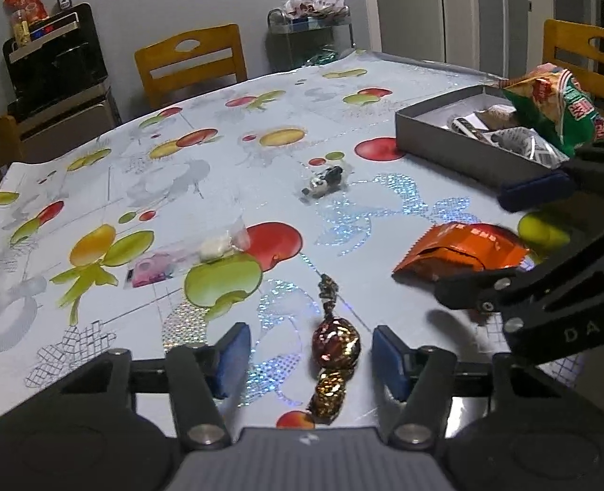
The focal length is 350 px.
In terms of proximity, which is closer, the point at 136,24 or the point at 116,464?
the point at 116,464

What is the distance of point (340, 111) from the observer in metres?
0.45

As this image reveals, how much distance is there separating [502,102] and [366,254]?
32.6 cm

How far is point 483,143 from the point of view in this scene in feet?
0.81

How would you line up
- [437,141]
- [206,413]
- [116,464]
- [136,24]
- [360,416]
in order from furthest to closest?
[136,24], [437,141], [360,416], [206,413], [116,464]

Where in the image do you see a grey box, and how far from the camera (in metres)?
[443, 139], 0.280 metres

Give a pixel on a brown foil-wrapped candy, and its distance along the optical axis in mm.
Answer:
(333, 347), 153 mm

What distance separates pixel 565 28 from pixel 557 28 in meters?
0.03

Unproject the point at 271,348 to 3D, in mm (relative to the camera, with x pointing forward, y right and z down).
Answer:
(178, -16, 54)

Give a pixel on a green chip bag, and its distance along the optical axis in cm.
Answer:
(556, 109), 25.7 cm

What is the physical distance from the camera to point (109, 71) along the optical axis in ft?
3.83

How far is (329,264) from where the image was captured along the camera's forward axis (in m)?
0.22

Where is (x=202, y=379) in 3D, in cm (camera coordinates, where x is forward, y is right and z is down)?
(8.4, -2.6, 3.5)

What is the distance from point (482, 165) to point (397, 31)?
8.884ft

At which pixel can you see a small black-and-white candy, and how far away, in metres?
(323, 182), 0.281 metres

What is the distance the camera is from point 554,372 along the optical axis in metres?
0.13

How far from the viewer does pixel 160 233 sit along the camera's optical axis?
28.3 centimetres

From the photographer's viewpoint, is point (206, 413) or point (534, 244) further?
point (534, 244)

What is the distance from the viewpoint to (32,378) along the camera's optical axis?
0.17 m

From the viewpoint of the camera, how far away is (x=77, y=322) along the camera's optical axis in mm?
212

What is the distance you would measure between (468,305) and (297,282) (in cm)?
10.2
